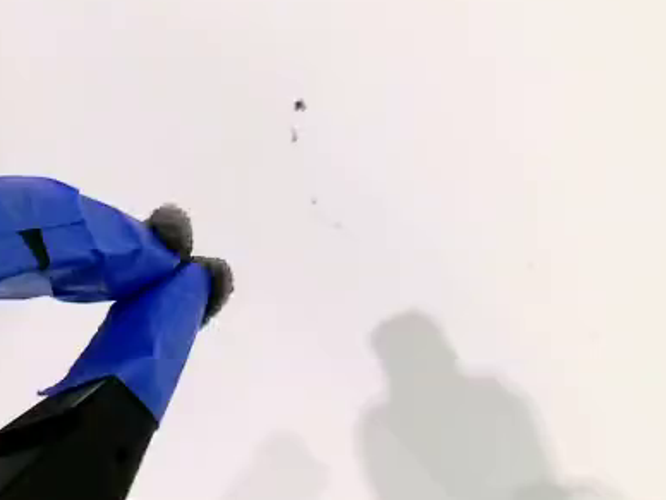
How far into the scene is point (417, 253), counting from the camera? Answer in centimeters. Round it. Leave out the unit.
21
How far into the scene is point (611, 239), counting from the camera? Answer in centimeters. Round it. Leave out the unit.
20
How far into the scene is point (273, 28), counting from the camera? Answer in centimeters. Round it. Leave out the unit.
23
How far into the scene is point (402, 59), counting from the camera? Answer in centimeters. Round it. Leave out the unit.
21
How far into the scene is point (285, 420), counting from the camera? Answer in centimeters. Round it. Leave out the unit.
24
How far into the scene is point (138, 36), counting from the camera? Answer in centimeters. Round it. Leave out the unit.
25
